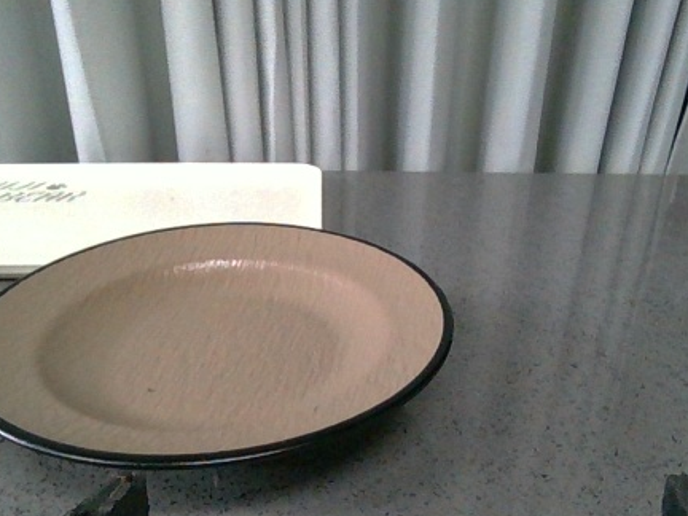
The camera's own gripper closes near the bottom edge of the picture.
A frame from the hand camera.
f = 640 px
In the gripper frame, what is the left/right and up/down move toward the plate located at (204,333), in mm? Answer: 81 mm to the left, 93 mm down
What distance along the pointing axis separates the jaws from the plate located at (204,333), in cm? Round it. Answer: 22 cm
